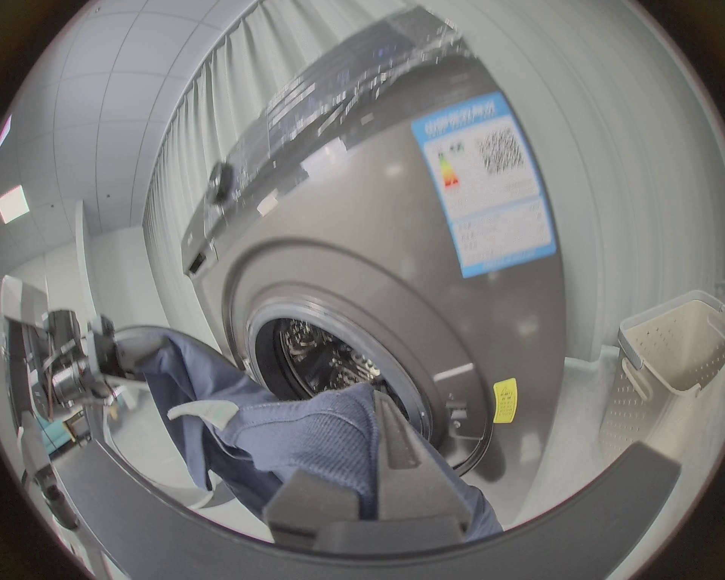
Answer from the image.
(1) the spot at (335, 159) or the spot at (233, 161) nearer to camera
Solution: The spot at (335, 159)
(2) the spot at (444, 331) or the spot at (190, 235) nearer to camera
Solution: The spot at (444, 331)
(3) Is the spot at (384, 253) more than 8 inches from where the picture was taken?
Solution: No
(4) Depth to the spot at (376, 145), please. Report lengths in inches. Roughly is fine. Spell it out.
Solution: Five inches
